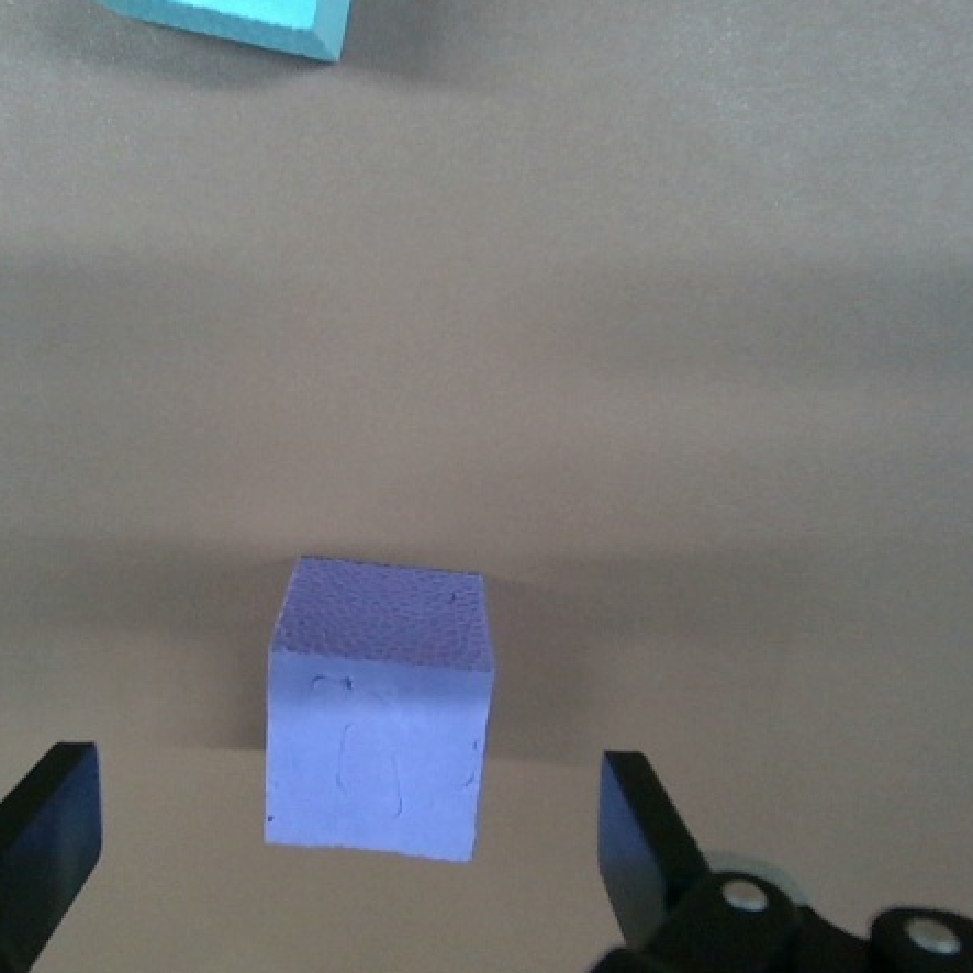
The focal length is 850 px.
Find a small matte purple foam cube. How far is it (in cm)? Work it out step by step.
Pixel: (381, 649)
Opposite edges: (364, 849), (391, 567)
Apparent span = √((391 − 364)² + (849 − 567)²) = 283 px
Physical span ≈ 8.2 cm
Distance = focal length × physical span / apparent span = 850 × 8.2 / 283 = 24.6 cm
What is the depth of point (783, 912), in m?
0.10
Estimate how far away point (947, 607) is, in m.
0.27
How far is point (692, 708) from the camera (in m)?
0.29
